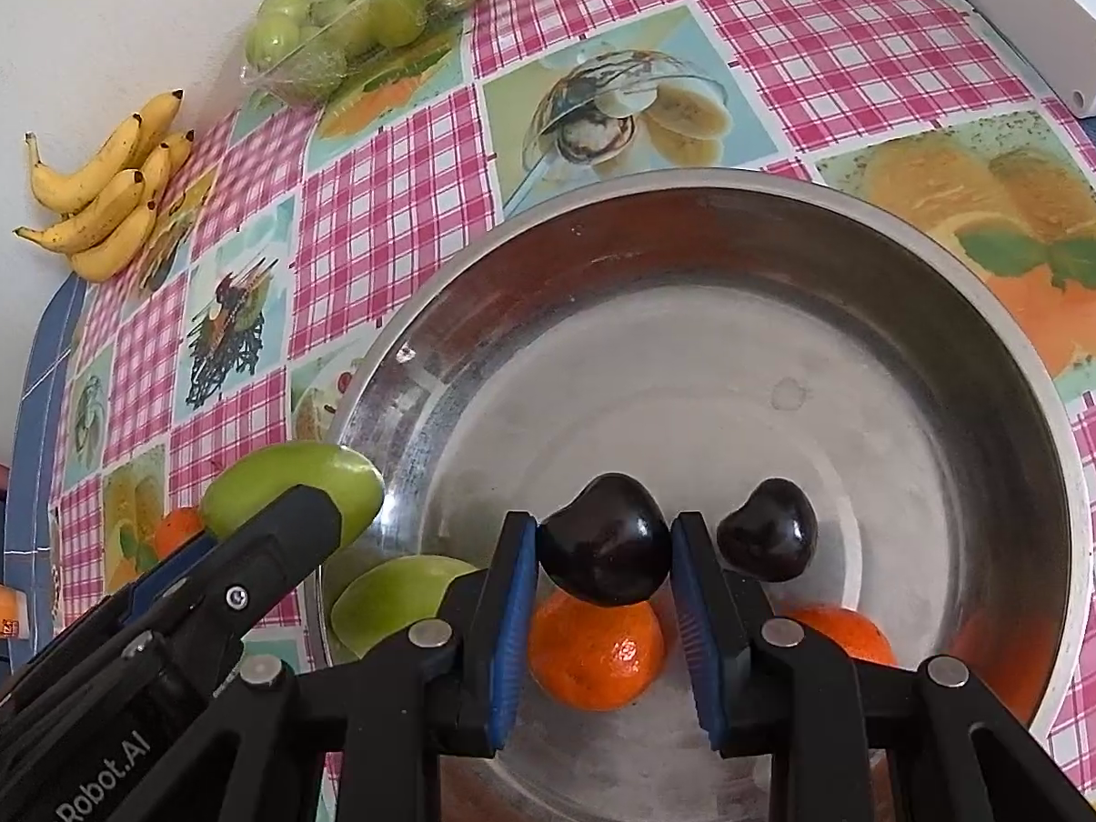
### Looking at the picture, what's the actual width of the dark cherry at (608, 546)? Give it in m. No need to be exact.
0.03 m

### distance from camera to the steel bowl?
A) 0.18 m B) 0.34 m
A

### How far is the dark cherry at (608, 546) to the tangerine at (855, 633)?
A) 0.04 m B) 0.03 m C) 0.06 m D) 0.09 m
C

